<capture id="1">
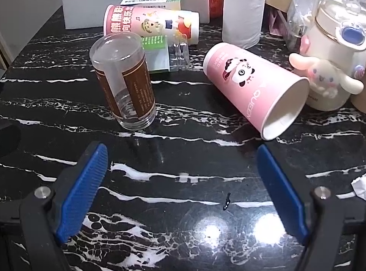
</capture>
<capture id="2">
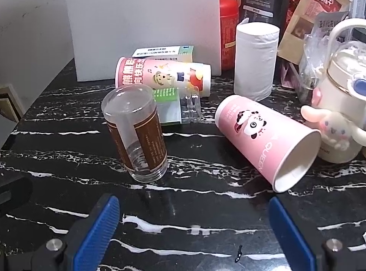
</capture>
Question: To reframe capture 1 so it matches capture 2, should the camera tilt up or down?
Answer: up

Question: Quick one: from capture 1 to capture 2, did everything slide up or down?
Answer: down

